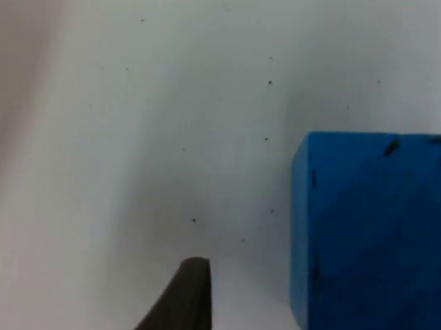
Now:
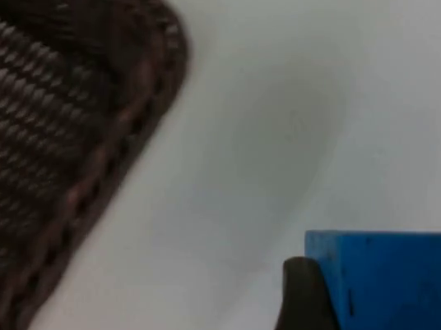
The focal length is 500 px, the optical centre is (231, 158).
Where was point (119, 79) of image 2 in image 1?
out of view
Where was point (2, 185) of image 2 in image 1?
out of view
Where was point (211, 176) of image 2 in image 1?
[134, 249]
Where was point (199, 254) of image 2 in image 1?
out of view
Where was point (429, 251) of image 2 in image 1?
on the gripper
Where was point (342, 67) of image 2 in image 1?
out of view
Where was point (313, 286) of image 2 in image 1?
on the gripper
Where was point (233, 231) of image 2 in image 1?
out of view
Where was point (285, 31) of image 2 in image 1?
out of view
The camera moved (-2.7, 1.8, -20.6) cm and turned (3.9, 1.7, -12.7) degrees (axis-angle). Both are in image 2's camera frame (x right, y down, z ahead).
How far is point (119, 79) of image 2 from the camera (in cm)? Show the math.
Match in image 1: out of view, so can't triangulate
Depth ~ 35.7 cm
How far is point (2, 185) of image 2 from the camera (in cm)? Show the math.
Match in image 1: out of view, so can't triangulate
Depth ~ 33.5 cm
